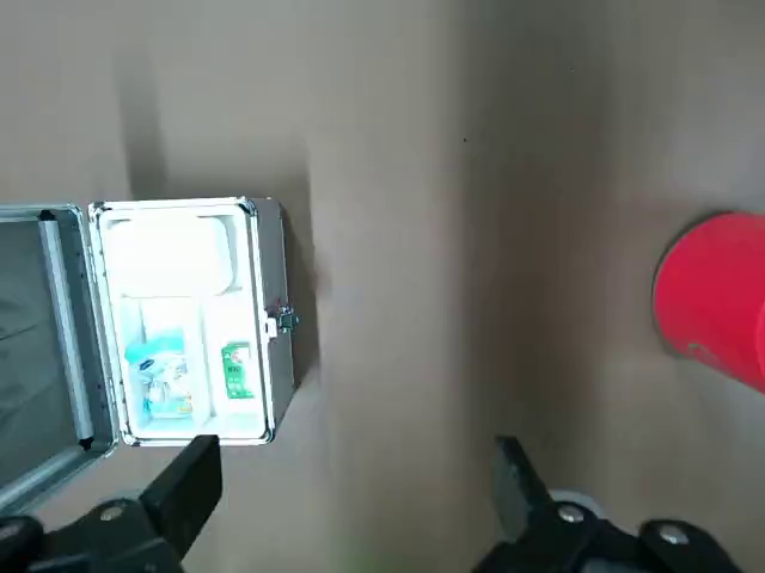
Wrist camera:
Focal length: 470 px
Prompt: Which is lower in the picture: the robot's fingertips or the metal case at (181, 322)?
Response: In the picture, the robot's fingertips appear lower than the metal case at (181, 322).

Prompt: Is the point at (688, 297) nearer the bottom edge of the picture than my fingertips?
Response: No.

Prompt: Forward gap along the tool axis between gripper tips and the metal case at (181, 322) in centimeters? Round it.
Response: The metal case at (181, 322) lies ahead of the gripper tips, along the gripper axis, by 33 centimeters.

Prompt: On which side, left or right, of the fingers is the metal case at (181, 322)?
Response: To grasp the metal case at (181, 322), the jaws have to slide left.

